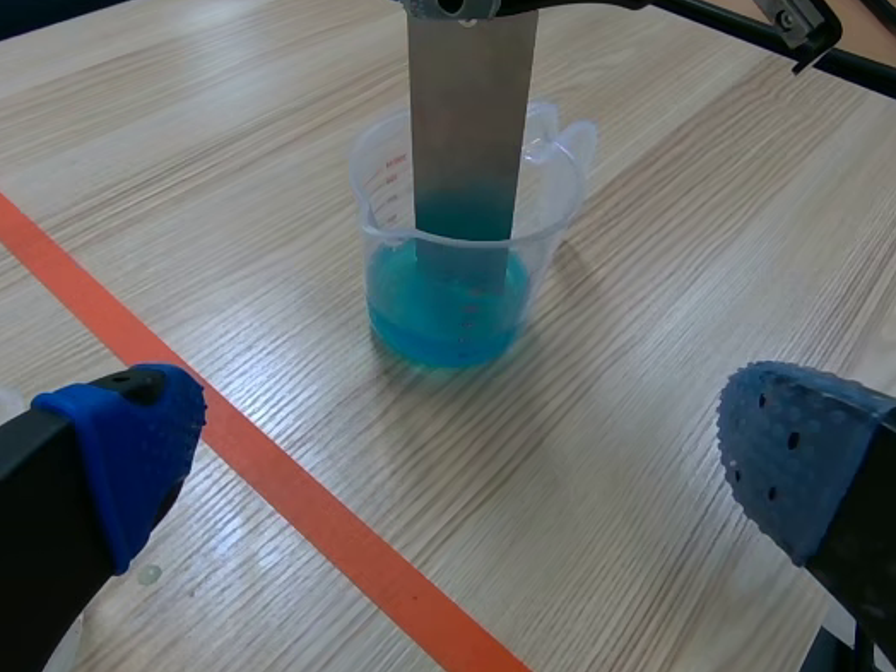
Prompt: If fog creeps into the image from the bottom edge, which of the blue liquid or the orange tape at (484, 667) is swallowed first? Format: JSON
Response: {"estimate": "the orange tape"}

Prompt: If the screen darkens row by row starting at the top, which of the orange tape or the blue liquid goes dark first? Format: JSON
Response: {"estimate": "the blue liquid"}

